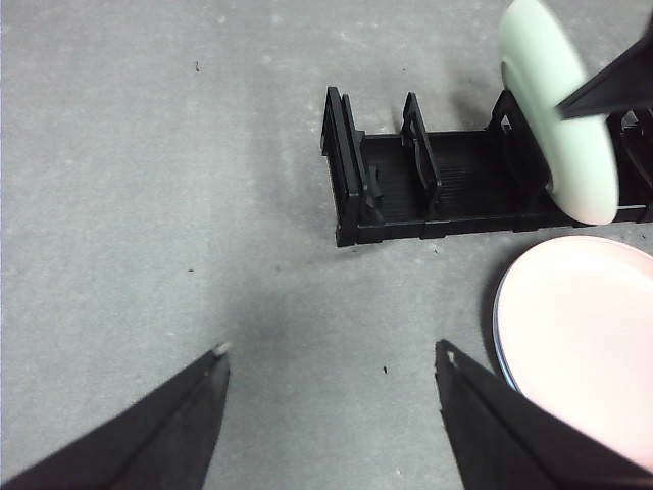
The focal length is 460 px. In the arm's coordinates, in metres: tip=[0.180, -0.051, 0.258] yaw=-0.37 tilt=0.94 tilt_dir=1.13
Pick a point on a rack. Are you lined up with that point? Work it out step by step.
Rack: at (428, 193)
Where the gripper would land if lowered straight down: (304, 476)
Error right in the image ≈ 0.094 m
Error up in the image ≈ 0.208 m
Image right, in the arm's axes = (cos(yaw), sin(yaw)) = (cos(-0.37), sin(-0.37)) = (0.932, -0.362)
Image up, in the arm's axes = (-sin(yaw), cos(yaw)) = (0.362, 0.932)
Move = error right × image right + error up × image up = 0.094 × (0.932, -0.362) + 0.208 × (0.362, 0.932) = (0.163, 0.160) m
New position = tip + move = (0.180, -0.051) + (0.163, 0.160) = (0.343, 0.109) m
Distance to move = √(0.163² + 0.160²) = 0.228 m
Lined up (within 0.02 m)? 0.228 ≥ 0.02, so no
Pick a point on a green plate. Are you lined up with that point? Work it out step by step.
Green plate: at (556, 121)
Where the gripper would land if lowered straight down: (304, 476)
Error right in the image ≈ 0.162 m
Error up in the image ≈ 0.205 m
Image right, in the arm's axes = (cos(yaw), sin(yaw)) = (cos(-0.37), sin(-0.37)) = (0.932, -0.362)
Image up, in the arm's axes = (-sin(yaw), cos(yaw)) = (0.362, 0.932)
Move = error right × image right + error up × image up = 0.162 × (0.932, -0.362) + 0.205 × (0.362, 0.932) = (0.225, 0.132) m
New position = tip + move = (0.180, -0.051) + (0.225, 0.132) = (0.405, 0.081) m
Distance to move = √(0.225² + 0.132²) = 0.261 m
Lined up (within 0.02 m)? 0.261 ≥ 0.02, so no
